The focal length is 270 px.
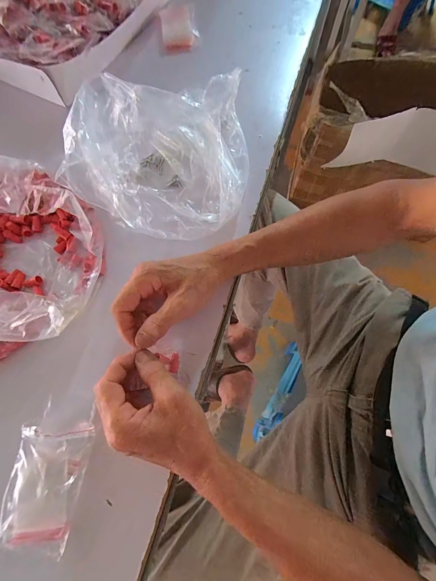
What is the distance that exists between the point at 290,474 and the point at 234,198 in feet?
1.317

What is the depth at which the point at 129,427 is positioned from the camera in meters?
0.221

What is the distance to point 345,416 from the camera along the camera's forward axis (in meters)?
0.347

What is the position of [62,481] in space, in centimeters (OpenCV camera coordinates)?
(-15.9, 19.5, 27.4)

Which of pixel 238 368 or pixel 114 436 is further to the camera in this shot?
pixel 238 368

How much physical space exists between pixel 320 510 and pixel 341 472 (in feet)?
0.350

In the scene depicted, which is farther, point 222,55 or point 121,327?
point 222,55

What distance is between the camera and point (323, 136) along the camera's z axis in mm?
794

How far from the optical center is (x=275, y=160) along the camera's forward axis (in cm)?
42.6

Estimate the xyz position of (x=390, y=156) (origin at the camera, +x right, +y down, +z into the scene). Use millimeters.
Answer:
(504, -393, 785)

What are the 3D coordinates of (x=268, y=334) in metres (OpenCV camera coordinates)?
(0.200, 0.178, 1.071)

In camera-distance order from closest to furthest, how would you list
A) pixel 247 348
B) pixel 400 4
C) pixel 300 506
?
pixel 300 506, pixel 247 348, pixel 400 4

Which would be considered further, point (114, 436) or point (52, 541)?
point (52, 541)

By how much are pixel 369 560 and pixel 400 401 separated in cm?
14.6

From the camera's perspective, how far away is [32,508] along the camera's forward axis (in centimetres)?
26.8

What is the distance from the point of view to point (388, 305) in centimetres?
40.8

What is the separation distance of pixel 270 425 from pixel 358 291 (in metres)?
0.588

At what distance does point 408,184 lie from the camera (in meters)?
0.303

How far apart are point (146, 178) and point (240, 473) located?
0.377 meters

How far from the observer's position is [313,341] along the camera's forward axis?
469 mm

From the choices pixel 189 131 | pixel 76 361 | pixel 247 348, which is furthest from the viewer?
pixel 247 348

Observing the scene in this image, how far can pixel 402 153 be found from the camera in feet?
2.498

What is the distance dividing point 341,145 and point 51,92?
2.508 feet
